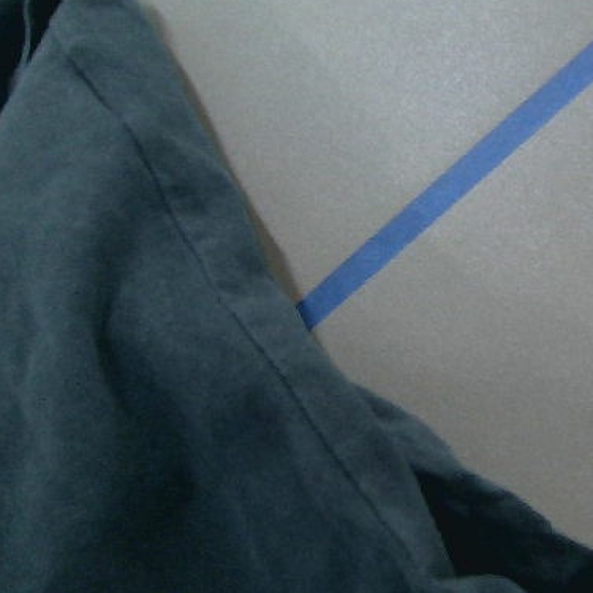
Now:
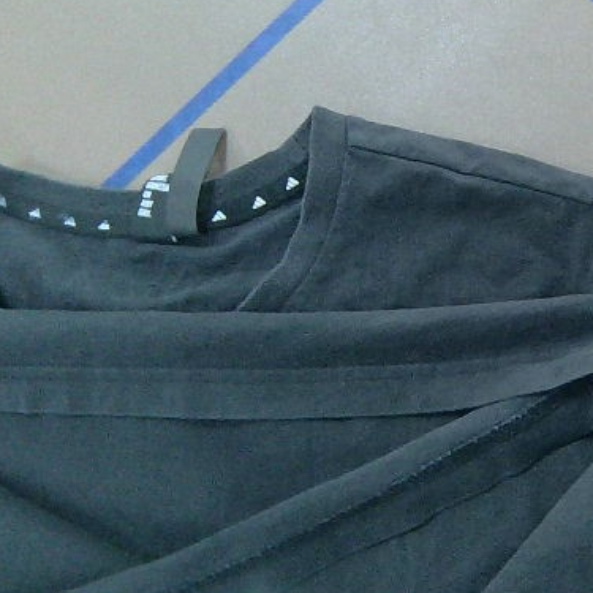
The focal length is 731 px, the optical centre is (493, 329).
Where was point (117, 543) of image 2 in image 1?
out of view
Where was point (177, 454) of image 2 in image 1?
out of view
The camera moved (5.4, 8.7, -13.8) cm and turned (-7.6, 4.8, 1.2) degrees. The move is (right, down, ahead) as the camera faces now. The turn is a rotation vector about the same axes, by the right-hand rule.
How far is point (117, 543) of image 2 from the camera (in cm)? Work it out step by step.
Same point in image 1: out of view, so can't triangulate
Depth by eye ≈ 31.7 cm
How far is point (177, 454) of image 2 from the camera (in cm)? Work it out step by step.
Same point in image 1: out of view, so can't triangulate
Depth by eye ≈ 31.9 cm
